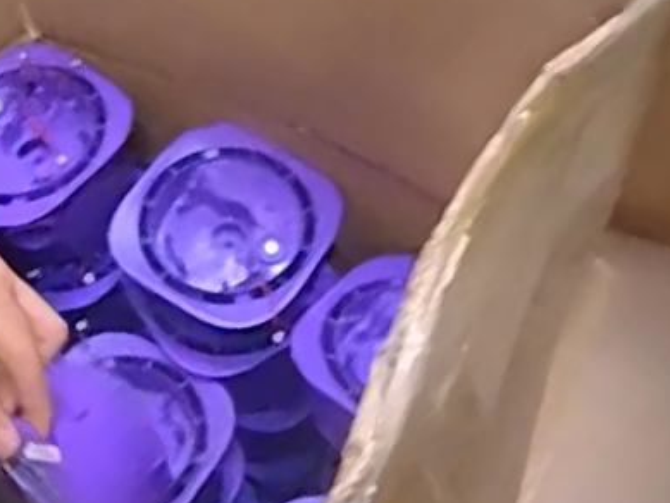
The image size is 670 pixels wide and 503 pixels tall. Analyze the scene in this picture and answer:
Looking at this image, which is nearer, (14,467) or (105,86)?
(14,467)

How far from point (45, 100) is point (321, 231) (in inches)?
8.91

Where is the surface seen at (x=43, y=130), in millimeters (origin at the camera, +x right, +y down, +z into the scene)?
(-212, -89, 708)

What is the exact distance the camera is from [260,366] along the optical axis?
0.67 m

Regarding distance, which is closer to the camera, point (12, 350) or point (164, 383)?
point (12, 350)

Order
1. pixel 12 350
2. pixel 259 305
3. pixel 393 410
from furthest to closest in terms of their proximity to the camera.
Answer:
pixel 259 305 > pixel 12 350 > pixel 393 410

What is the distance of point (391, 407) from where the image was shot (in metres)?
0.33

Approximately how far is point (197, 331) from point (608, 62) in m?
0.37

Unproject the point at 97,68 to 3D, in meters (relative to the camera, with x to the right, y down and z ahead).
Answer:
(-0.178, -0.138, 0.731)

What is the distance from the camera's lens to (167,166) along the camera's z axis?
69.7 centimetres

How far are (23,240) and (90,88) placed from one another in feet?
0.41

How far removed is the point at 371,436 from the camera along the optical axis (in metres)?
0.32

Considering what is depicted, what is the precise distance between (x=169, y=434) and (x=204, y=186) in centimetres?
17.6

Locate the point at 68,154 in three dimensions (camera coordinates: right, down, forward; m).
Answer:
(-0.190, -0.069, 0.694)

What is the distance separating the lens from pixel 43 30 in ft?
2.33

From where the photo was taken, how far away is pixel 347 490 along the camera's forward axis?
0.995 ft

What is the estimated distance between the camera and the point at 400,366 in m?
0.33

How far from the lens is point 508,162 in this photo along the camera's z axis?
1.275 feet

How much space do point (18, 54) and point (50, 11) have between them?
0.141 ft

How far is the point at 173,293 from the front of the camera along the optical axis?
0.65m

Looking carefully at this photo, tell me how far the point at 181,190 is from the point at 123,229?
0.187ft

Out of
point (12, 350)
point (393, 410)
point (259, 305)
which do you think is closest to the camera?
point (393, 410)
